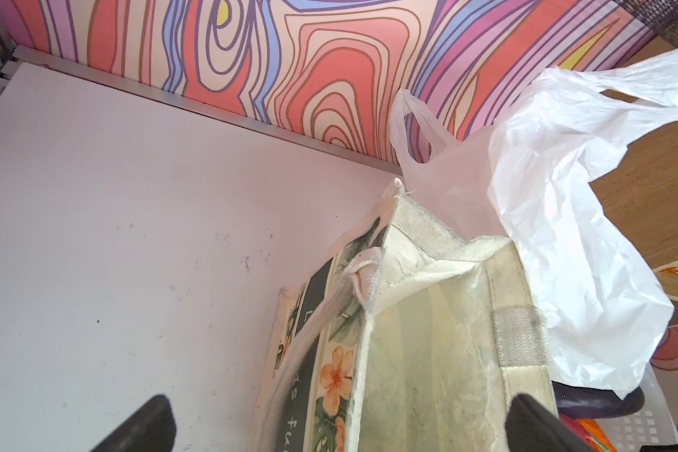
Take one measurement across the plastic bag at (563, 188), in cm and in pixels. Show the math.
Real size ≈ 23.7 cm
Edges: (545, 70), (594, 387)
Size in the image = √((594 - 545)² + (387 - 70)²) = 321 px
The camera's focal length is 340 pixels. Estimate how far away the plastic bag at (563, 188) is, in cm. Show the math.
Depth = focal length × real size / size in the image = 340 × 23.7 / 321 = 25.1 cm
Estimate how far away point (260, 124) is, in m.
0.562
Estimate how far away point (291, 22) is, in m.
0.446
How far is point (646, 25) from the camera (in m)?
0.458
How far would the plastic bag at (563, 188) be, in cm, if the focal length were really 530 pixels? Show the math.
Depth = focal length × real size / size in the image = 530 × 23.7 / 321 = 39.1 cm
